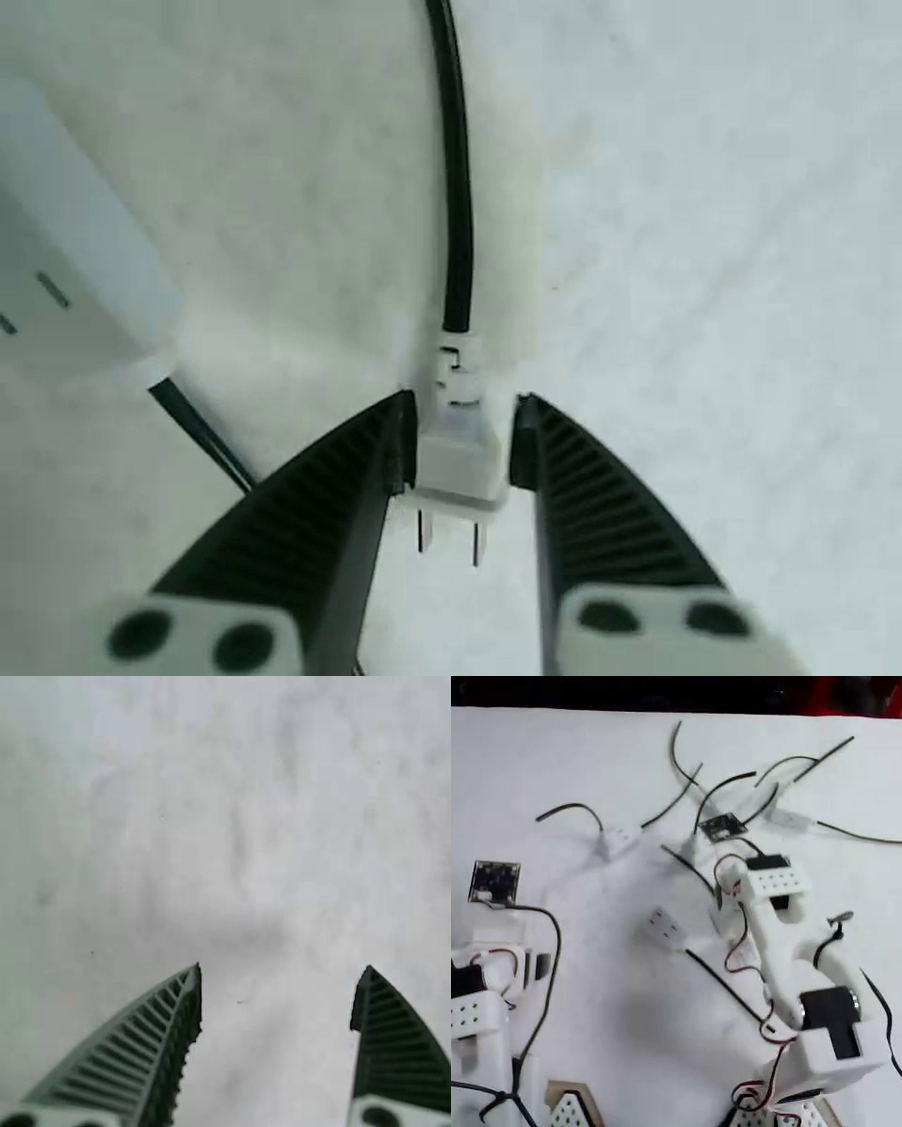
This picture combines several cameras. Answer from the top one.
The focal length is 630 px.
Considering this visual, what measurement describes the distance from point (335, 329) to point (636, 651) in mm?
84

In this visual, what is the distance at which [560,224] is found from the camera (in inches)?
4.83

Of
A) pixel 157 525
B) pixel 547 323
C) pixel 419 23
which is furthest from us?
pixel 157 525

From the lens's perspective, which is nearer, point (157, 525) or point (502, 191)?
point (502, 191)

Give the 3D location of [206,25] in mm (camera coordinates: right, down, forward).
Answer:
(-44, -53, 109)

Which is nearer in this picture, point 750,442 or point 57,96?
point 57,96

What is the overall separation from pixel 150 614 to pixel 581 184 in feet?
0.315

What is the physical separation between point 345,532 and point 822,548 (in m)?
0.123

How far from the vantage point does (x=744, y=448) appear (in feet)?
0.470

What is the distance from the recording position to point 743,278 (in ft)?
0.417

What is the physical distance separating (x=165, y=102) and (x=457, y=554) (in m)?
0.116

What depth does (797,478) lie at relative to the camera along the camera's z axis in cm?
14.6

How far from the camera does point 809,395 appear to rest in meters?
0.138

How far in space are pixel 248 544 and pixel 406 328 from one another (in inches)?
2.17

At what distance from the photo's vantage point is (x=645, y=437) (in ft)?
0.466

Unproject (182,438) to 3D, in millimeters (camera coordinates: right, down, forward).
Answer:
(-63, 22, 141)

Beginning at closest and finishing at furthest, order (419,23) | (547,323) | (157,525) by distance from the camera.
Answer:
(419,23) → (547,323) → (157,525)

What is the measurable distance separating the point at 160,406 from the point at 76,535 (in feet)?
0.144

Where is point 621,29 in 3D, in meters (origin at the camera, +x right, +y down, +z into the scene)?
(0.027, -0.053, 0.110)

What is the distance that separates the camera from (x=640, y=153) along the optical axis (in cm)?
11.8

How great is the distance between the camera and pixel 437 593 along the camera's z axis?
0.529 ft

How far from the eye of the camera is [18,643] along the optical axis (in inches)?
6.52

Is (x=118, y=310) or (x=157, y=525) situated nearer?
(x=118, y=310)
